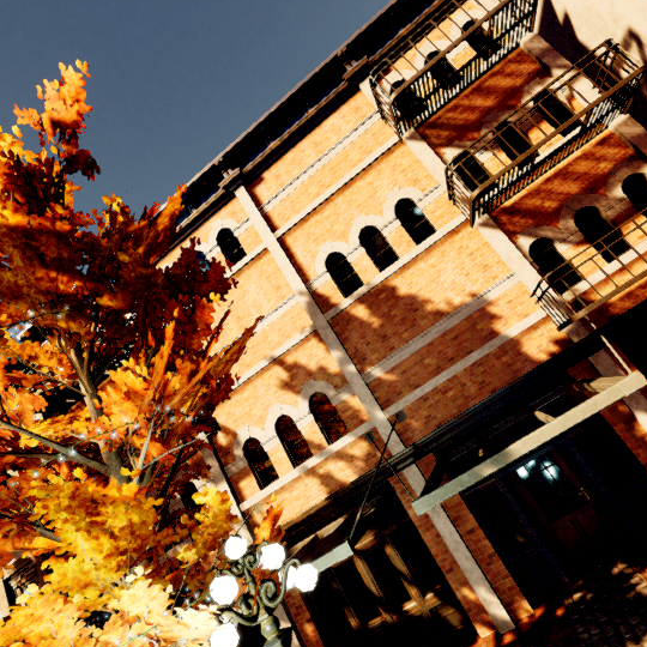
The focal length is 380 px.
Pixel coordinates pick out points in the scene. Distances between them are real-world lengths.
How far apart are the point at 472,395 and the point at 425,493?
3025mm

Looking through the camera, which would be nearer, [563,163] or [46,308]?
[46,308]

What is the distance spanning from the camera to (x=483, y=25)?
27.9ft

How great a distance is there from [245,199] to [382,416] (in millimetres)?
6361

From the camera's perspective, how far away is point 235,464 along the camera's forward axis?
9.04m

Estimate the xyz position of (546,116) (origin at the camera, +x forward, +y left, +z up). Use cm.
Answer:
(776, -466, 430)

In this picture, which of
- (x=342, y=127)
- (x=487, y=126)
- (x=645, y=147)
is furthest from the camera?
(x=342, y=127)

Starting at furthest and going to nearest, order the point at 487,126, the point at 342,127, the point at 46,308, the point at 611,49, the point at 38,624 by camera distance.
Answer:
the point at 342,127 → the point at 487,126 → the point at 611,49 → the point at 46,308 → the point at 38,624

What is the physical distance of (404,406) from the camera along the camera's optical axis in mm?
7715

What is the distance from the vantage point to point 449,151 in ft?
27.0

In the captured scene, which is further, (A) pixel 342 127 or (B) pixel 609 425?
(A) pixel 342 127

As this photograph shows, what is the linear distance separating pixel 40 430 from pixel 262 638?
21.2 ft

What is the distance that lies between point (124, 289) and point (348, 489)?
558 centimetres

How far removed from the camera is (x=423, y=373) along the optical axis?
25.4 ft

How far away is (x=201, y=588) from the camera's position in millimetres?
4586

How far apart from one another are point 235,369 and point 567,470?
7.61m

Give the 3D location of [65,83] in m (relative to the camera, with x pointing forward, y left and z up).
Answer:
(4.80, 3.06, 2.87)

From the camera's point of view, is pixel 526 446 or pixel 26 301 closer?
pixel 526 446

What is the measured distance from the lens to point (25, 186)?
16.7 feet

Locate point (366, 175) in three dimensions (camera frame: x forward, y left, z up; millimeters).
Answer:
(8928, -1018, 3449)

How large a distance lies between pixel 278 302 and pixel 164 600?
6.39 meters

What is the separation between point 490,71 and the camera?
26.8 feet

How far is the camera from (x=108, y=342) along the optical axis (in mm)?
5822
